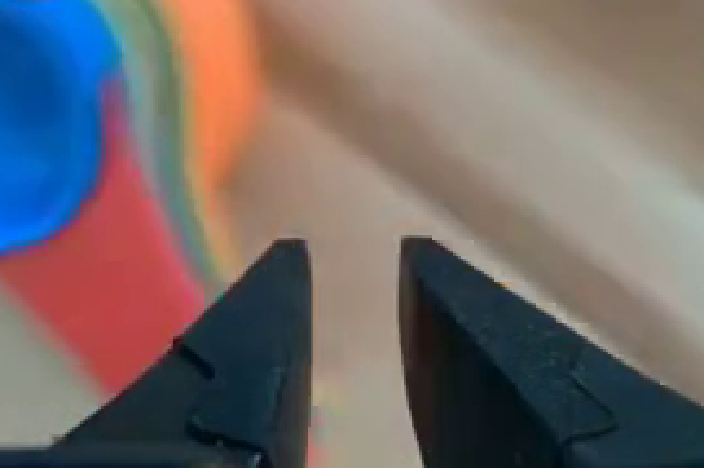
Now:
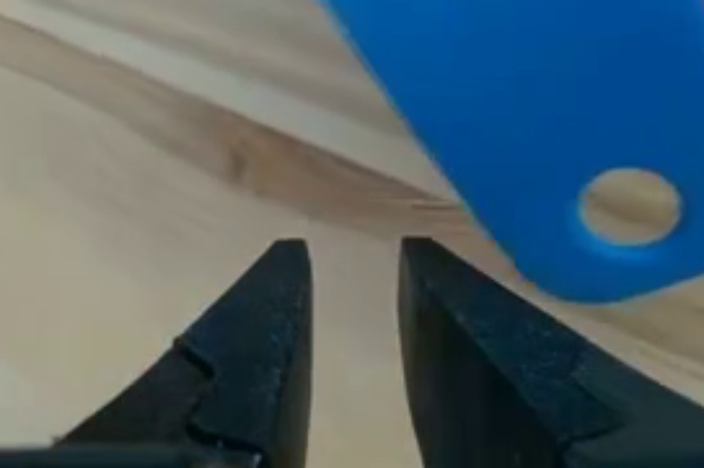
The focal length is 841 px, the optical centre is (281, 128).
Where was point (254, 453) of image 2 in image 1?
on the gripper
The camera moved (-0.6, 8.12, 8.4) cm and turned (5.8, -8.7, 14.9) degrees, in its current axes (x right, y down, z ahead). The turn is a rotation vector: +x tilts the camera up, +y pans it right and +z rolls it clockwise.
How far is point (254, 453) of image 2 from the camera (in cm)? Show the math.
Same point in image 1: it moves with the camera, so can't triangulate
Estimated depth: about 5.8 cm
